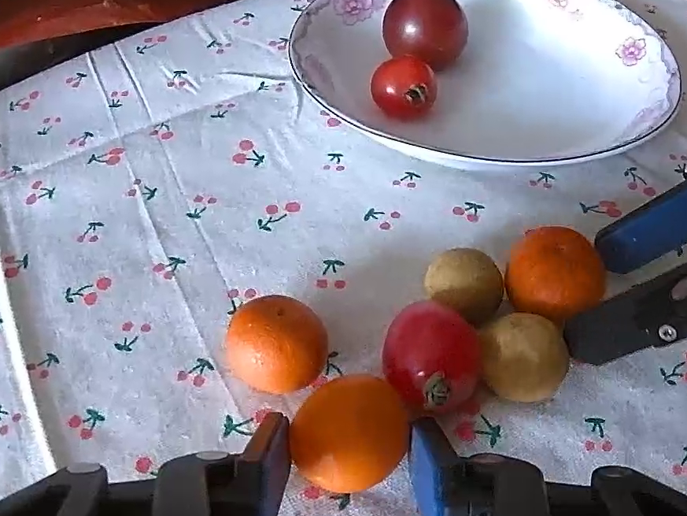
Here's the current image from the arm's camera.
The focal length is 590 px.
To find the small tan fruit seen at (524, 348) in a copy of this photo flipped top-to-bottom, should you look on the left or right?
Right
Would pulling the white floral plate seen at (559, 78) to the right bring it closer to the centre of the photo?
No
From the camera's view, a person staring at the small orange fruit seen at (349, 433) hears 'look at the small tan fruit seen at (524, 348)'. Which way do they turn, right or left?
Right
